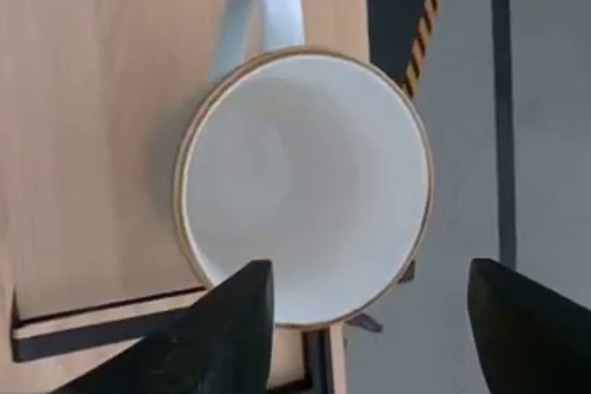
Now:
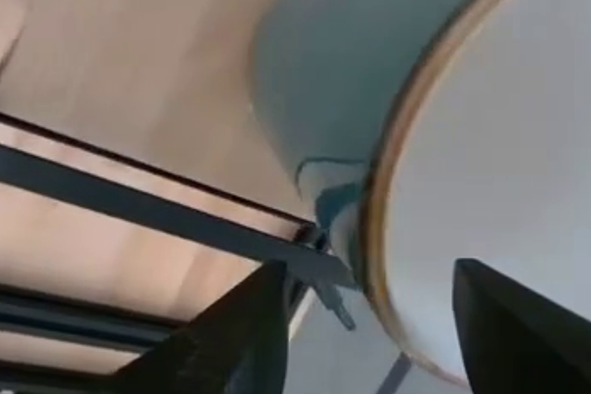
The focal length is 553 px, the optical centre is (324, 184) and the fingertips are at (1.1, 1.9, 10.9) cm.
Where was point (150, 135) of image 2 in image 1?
[120, 281]
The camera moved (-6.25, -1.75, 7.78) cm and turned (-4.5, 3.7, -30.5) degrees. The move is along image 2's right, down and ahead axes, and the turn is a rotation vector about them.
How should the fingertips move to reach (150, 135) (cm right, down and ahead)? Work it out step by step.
Match in image 1: (120, 281)
Lens distortion: small
Without the rotation = (120, 281) rotated by (4.5, -3.7, 30.5) degrees = (70, 112)
Parallax in x = 70 - 150 = -80 px
Pixels from centre = 70 - 324 = -254 px
Depth = (focal length * move right - pixels from centre * move ahead) / parallax = (553 * (-6.25) - (-254) * 7.78) / (-80) = (-3456.25 - (-1976.12)) / (-80) = -1480.13 / (-80) = 18.5 cm
Right of the camera = (x - centre x) * depth / focal length = (150 - 324) * 18.5 / 553 = -5.8 cm
Down from the camera = (y - centre y) * depth / focal length = (135 - 184) * 18.5 / 553 = -1.6 cm
From the fingertips = (right, down, depth) - fingertips = (-5.8, -1.6, 18.5) - (1.1, 1.9, 10.9) = (-6.9, -3.5, 7.6) cm
Would the fingertips close on that exact spot? no
